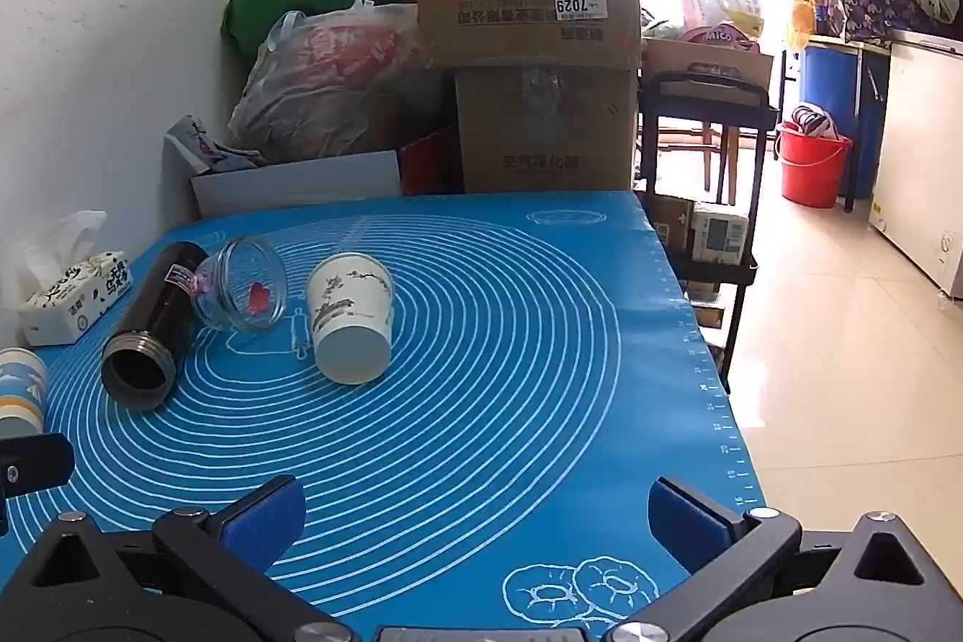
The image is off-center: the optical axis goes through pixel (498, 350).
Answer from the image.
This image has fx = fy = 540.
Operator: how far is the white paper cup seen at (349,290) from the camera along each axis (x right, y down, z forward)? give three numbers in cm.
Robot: (-9.3, -4.4, 35.3)
